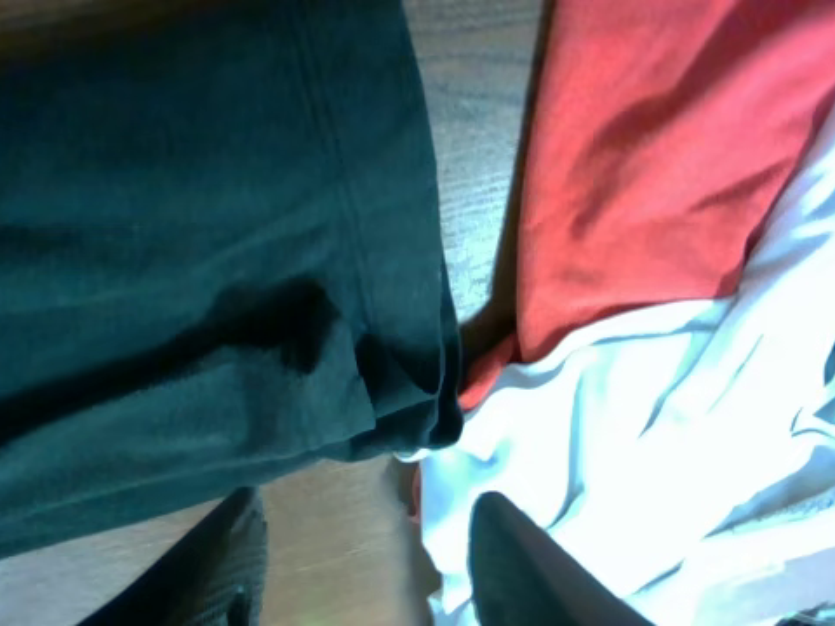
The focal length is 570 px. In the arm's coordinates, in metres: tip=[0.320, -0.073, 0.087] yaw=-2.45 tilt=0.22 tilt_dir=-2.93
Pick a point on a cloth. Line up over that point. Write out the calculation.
Cloth: pixel (136, 315)
Going straight down, the gripper lands at: (308, 280)
Offset right in the picture ≈ -0.052 m
Offset up in the picture ≈ -0.008 m
Picture right, in the arm's axes = (cos(yaw), sin(yaw)) = (cos(-2.45), sin(-2.45)) = (-0.770, -0.638)
Picture up, in the arm's axes = (-sin(yaw), cos(yaw)) = (0.638, -0.770)
Move = offset right × picture right + offset up × picture up = -0.052 × (-0.770, -0.638) + (-0.008) × (0.638, -0.770) = (0.035, 0.039) m
Target = tip + move = (0.320, -0.073) + (0.035, 0.039) = (0.355, -0.034) m
Length of the move = √(0.035² + 0.039²) = 0.052 m
Lined up to begin with (within 0.02 m)? 0.052 ≥ 0.02, so no
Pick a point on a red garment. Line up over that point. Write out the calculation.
Red garment: pixel (689, 86)
Going straight down, the gripper lands at: (308, 280)
Offset right in the picture ≈ 0.106 m
Offset up in the picture ≈ 0.054 m
Picture right, in the arm's axes = (cos(yaw), sin(yaw)) = (cos(-2.45), sin(-2.45)) = (-0.770, -0.638)
Picture up, in the arm's axes = (-sin(yaw), cos(yaw)) = (0.638, -0.770)
Move = offset right × picture right + offset up × picture up = 0.106 × (-0.770, -0.638) + 0.054 × (0.638, -0.770) = (-0.047, -0.109) m
Target = tip + move = (0.320, -0.073) + (-0.047, -0.109) = (0.273, -0.182) m
Length of the move = √((-0.047)² + (-0.109)²) = 0.119 m
Lined up to begin with (within 0.02 m)? 0.119 ≥ 0.02, so no
